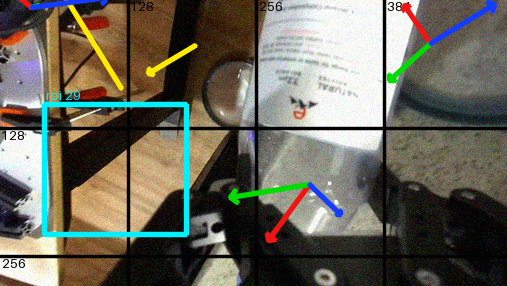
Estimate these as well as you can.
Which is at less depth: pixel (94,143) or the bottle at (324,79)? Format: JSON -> {"result": "bottle at (324,79)"}
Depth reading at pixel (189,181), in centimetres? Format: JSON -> {"result_cm": 145}
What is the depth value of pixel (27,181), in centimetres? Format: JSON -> {"result_cm": 48}
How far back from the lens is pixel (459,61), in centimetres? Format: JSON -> {"result_cm": 25}
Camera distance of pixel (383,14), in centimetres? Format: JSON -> {"result_cm": 12}
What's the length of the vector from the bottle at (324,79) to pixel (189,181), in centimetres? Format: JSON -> {"result_cm": 138}
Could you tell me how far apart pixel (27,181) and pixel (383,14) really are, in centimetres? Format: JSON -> {"result_cm": 58}
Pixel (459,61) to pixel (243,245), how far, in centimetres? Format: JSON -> {"result_cm": 26}
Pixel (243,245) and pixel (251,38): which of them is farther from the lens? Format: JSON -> {"result": "pixel (251,38)"}
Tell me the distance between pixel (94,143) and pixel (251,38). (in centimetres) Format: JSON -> {"result_cm": 69}
